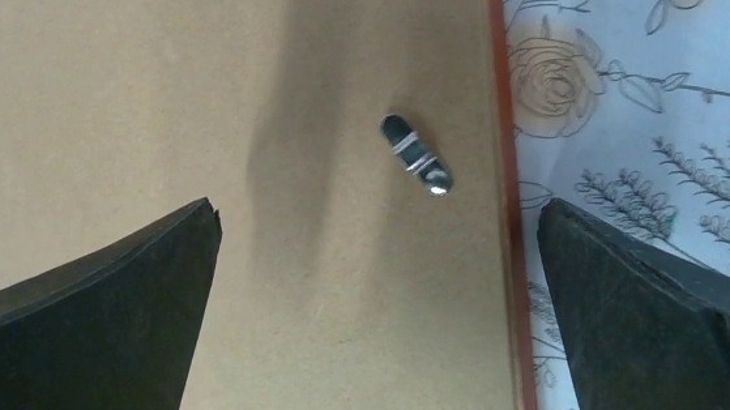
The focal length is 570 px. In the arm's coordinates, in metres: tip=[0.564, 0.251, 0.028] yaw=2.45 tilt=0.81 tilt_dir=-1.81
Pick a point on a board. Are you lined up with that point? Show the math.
Board: at (82, 18)
Going straight down, the gripper lands at: (396, 200)
Gap right in the image ≈ -0.123 m
Gap up in the image ≈ 0.054 m
Image right, in the arm's axes = (cos(yaw), sin(yaw)) = (cos(2.45), sin(2.45)) = (-0.770, 0.638)
Image up, in the arm's axes = (-sin(yaw), cos(yaw)) = (-0.638, -0.770)
Move = gap right × image right + gap up × image up = -0.123 × (-0.770, 0.638) + 0.054 × (-0.638, -0.770) = (0.060, -0.120) m
Target = tip + move = (0.564, 0.251) + (0.060, -0.120) = (0.624, 0.131) m
Distance to move = √(0.060² + (-0.120)²) = 0.134 m
Lined up (within 0.02 m)? 0.134 ≥ 0.02, so no
